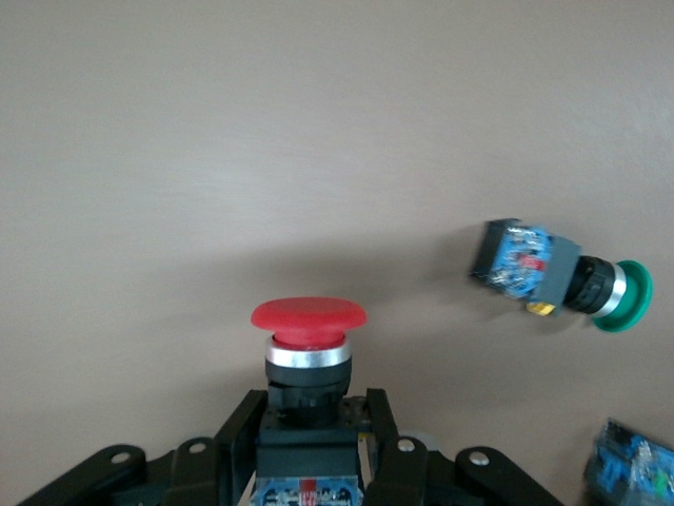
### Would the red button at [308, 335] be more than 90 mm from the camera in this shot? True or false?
true

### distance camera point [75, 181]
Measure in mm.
about 202 mm

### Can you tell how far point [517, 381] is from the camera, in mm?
about 229 mm

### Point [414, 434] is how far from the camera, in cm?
about 22.3 cm

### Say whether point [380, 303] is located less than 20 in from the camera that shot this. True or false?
true

